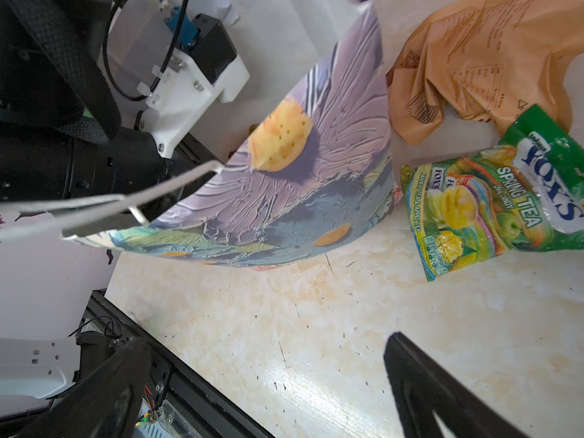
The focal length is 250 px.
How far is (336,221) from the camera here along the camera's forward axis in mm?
194

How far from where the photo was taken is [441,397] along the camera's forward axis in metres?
0.072

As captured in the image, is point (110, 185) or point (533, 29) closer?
point (110, 185)

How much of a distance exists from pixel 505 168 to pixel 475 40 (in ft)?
0.454

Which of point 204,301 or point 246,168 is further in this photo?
point 204,301

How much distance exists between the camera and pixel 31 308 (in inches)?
21.44

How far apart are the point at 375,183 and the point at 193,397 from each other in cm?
43.6

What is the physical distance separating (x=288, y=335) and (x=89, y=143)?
325 millimetres

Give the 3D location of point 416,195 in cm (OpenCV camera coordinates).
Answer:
(14.3, -2.7, 30.4)

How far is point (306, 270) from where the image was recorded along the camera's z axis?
378 millimetres

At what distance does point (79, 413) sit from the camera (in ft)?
0.192

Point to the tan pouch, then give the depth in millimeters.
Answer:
(476, 57), 290 millimeters

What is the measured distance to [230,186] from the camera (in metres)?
0.107

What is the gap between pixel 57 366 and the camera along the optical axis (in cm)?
30.7

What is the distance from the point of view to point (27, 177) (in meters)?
0.113

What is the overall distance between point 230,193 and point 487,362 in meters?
0.302

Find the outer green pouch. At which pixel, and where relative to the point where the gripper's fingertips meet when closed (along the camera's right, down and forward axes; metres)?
[494, 212], offset (0.202, -0.053, 0.160)

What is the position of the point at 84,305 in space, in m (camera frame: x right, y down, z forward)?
(-0.585, 0.229, 0.642)

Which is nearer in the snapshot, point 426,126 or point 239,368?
point 426,126
